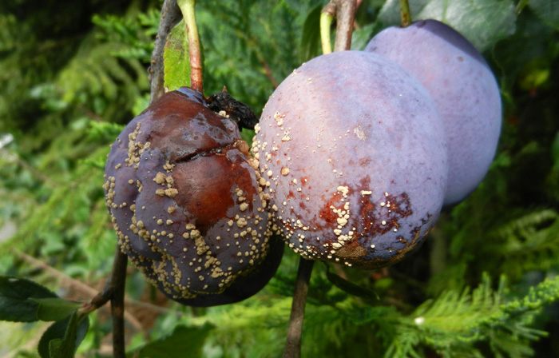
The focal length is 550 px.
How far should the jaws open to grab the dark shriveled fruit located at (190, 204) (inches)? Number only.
1.6
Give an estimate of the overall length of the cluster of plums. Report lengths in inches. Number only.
3.1
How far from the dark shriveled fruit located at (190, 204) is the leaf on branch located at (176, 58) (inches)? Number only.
1.4
